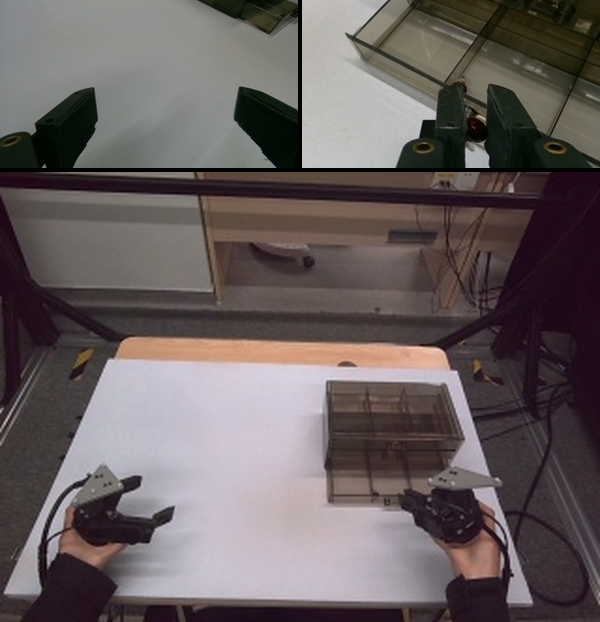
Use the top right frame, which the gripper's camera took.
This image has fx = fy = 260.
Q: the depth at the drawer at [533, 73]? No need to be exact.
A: About 0.19 metres.
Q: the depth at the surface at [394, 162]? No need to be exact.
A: About 0.16 metres.
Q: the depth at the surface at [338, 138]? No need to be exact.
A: About 0.17 metres.
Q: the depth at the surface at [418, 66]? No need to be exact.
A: About 0.20 metres.
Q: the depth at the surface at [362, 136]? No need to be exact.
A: About 0.17 metres.
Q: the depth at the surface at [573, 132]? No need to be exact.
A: About 0.16 metres.
